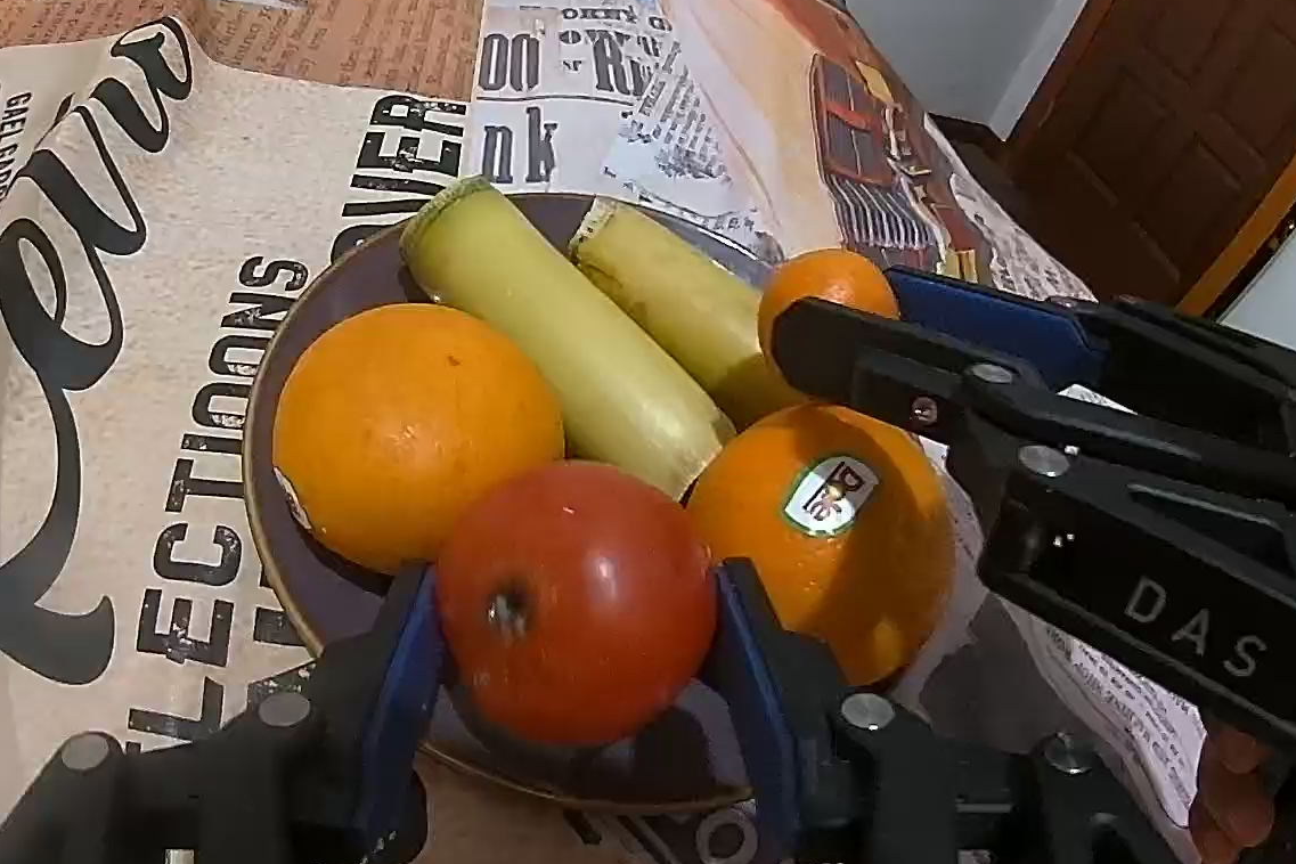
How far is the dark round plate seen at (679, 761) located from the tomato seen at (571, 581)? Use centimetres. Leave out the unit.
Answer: 6.9
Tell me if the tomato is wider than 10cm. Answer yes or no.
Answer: No.
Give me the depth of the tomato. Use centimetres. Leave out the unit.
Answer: 9.7
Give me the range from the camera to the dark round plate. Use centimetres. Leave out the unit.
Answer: 13.6
